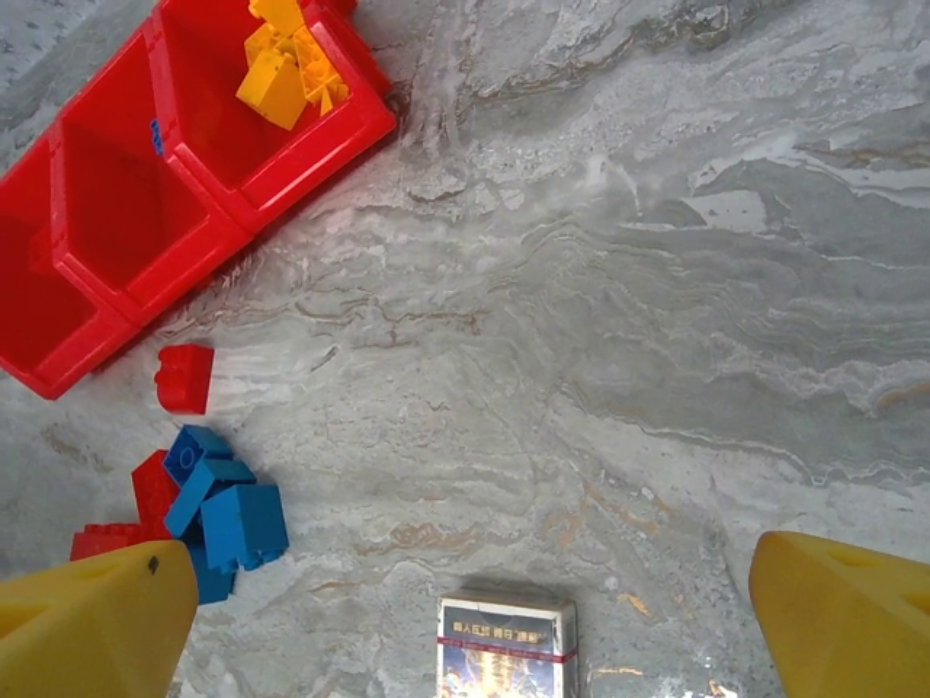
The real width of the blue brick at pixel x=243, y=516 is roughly 4.4 centimeters.
